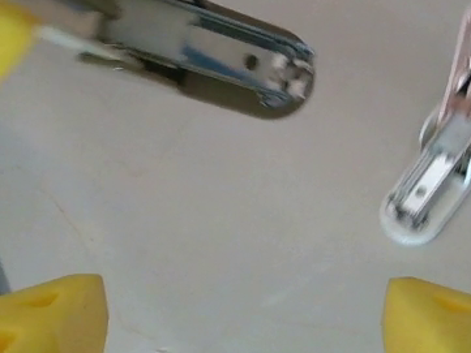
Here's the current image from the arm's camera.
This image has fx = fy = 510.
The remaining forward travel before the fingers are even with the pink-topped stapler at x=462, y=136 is 12.7 cm.
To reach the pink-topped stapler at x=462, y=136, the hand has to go right.
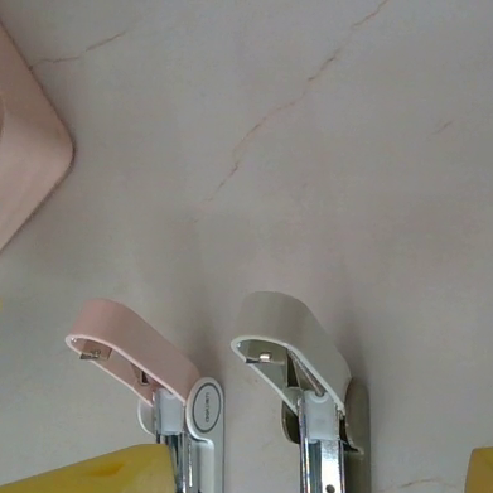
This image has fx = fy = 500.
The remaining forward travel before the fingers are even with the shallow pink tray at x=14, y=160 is 17.5 cm.
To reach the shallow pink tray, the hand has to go left.
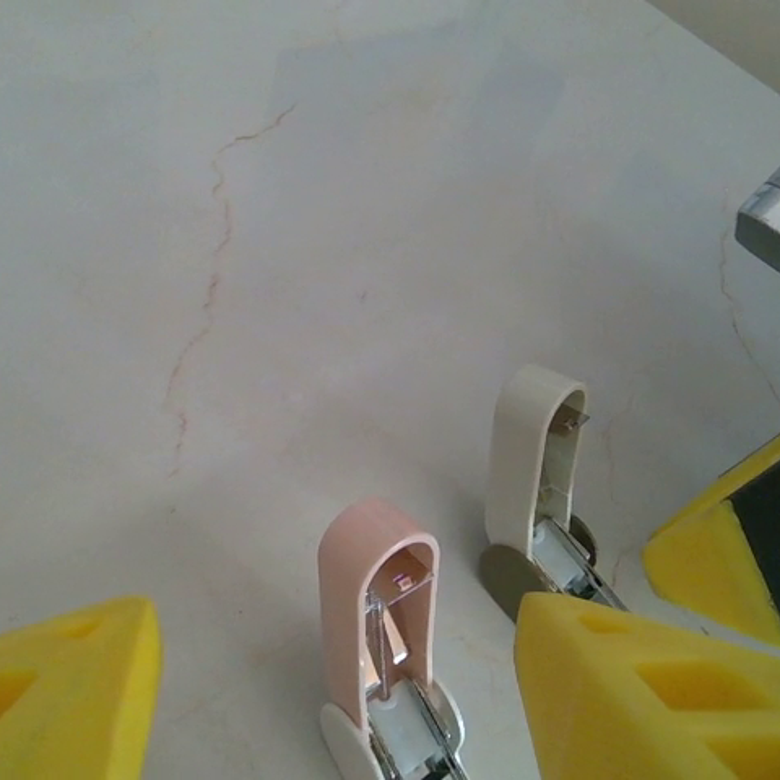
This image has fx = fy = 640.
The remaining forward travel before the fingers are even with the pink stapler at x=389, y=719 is 3.4 cm.
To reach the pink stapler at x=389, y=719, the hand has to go right.
